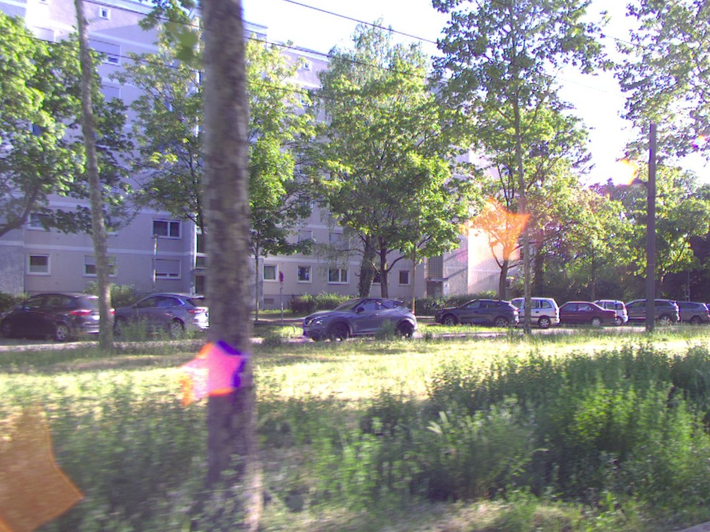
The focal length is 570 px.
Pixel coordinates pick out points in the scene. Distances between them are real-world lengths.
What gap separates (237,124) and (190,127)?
0.79ft

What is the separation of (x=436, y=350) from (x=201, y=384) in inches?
243

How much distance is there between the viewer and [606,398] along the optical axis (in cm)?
438

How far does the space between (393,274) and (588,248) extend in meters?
16.4

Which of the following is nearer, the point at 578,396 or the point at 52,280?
the point at 578,396

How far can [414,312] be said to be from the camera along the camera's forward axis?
20502 millimetres

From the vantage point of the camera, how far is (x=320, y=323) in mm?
19778

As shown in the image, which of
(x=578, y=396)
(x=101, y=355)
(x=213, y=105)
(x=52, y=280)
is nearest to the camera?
(x=213, y=105)

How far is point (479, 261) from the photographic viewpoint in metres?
55.1

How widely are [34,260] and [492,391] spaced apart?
37.9 m

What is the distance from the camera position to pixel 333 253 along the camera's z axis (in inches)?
1610

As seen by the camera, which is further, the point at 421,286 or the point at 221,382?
the point at 421,286

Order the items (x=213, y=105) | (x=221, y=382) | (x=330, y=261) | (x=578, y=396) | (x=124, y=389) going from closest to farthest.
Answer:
(x=213, y=105) → (x=578, y=396) → (x=124, y=389) → (x=221, y=382) → (x=330, y=261)

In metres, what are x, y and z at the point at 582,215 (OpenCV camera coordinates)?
(14.84, -3.17, 36.35)

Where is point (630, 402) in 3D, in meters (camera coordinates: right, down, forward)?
(2.19, 1.04, 4.35)

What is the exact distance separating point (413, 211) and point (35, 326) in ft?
53.1

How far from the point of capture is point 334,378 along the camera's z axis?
342 inches

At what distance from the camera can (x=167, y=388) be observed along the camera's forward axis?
7.56 metres

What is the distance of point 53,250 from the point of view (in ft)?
122

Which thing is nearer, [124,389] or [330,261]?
[124,389]

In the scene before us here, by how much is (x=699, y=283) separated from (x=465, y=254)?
1138 inches

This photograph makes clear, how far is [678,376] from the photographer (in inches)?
258

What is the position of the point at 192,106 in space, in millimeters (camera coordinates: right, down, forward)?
(-813, -767, 2915)
